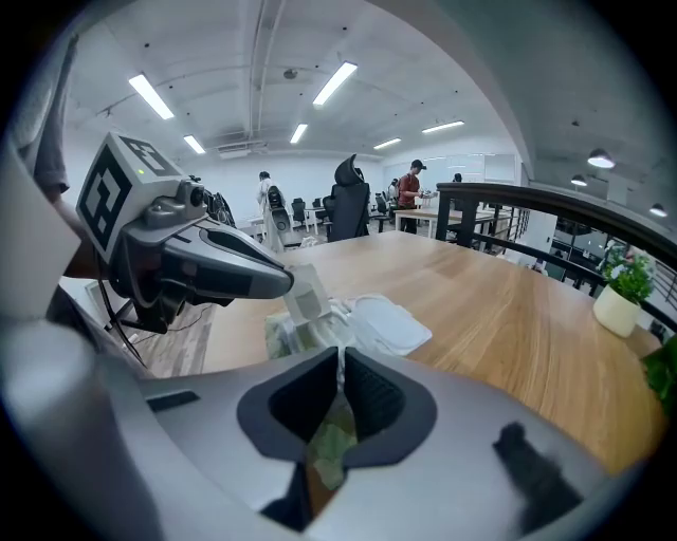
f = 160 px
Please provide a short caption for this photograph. Two grippers at a wooden office table
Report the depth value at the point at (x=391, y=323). From the viewpoint of this photo, the point at (x=391, y=323) is 154 millimetres away.
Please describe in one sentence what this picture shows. A fisheye view from a gripper shows a wooden table with pale, plastic-looking items and a potted plant on it, a second gripper bearing a black-and-white marker at the left, and people and chairs in a bright office behind.
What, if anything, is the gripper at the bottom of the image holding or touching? Apparently a pale, greenish, translucent item
